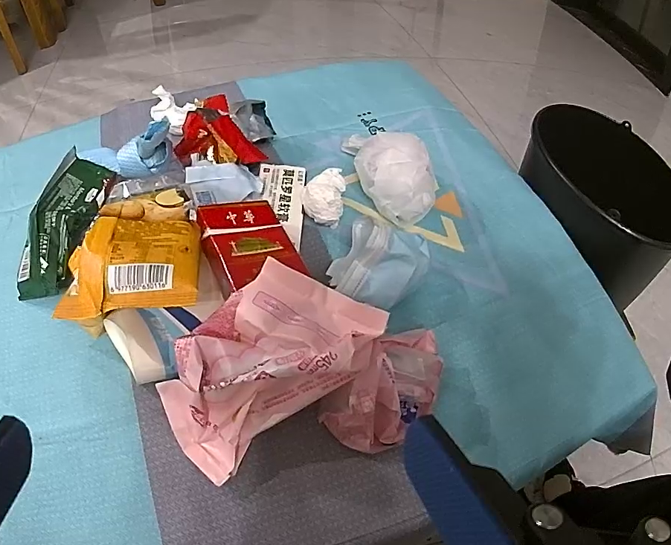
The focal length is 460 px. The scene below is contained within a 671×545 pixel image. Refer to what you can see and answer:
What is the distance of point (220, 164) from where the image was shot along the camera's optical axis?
1.141 ft

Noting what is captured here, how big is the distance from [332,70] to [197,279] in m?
0.385

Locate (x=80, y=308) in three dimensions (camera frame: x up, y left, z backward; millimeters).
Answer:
(-23, 165, -264)

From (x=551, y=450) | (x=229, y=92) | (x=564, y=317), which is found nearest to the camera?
(x=551, y=450)

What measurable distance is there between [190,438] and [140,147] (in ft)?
0.747

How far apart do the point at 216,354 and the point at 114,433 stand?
3.78 inches

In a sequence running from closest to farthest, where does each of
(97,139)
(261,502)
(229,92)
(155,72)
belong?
1. (261,502)
2. (97,139)
3. (229,92)
4. (155,72)

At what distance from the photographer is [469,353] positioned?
325 millimetres

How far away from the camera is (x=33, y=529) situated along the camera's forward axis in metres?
0.209

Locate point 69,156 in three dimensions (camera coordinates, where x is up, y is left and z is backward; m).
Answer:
(0.105, 0.225, -0.340)

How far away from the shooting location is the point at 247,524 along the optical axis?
0.238 m

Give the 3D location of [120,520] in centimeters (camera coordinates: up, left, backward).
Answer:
(-15.3, 12.3, -22.6)

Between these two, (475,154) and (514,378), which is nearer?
(514,378)

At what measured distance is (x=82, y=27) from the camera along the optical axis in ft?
4.453

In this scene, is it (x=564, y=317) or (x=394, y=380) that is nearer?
(x=394, y=380)

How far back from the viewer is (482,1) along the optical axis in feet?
5.662

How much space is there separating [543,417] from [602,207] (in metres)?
0.382

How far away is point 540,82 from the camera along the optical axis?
1277 millimetres

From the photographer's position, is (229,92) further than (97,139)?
Yes

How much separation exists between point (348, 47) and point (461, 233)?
107.0 cm

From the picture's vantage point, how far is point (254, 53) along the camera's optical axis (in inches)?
47.18

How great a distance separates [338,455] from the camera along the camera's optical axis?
0.270m

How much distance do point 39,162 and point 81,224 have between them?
0.154 m
